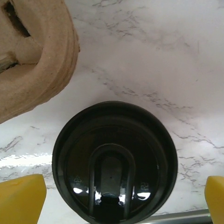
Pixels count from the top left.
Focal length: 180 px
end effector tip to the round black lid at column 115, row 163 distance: 26 millimeters.
